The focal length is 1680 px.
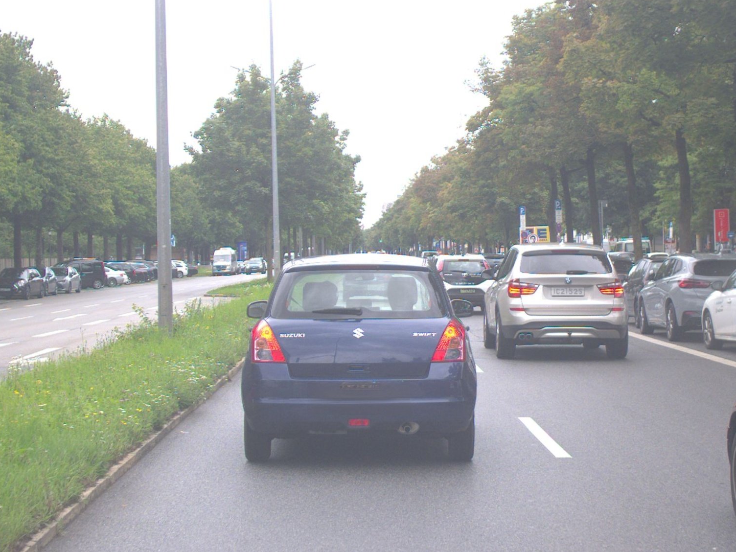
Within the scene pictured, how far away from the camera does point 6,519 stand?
8152mm

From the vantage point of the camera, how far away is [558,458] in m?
12.5

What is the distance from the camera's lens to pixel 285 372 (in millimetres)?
11013

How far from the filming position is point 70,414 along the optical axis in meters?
12.5

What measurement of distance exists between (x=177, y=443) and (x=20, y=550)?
5.62 meters

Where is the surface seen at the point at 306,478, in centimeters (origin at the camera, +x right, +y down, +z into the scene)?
(-42, 136, 1130)

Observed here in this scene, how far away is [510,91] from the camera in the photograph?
67.5 metres

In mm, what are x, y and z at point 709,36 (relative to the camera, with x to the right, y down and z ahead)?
(5977, -4170, 29313)

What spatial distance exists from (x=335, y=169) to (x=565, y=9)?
15550mm

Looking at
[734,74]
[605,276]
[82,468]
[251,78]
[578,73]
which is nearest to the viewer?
[82,468]

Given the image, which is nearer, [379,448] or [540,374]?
[379,448]

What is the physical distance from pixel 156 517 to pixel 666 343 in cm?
1899

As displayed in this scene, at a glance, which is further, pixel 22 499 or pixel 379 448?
pixel 379 448

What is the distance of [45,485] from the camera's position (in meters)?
9.13

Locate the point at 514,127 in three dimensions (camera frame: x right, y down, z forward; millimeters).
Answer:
(5784, -5846, 66292)

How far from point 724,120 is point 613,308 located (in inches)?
572

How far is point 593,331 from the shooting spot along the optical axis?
74.3ft

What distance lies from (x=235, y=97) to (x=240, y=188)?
5.98m

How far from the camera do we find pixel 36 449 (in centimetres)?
1038

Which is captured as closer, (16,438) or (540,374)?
(16,438)

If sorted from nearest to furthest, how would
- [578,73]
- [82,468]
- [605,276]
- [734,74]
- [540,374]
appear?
[82,468]
[540,374]
[605,276]
[734,74]
[578,73]

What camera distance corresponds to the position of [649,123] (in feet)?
145

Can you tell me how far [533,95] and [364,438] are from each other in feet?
155
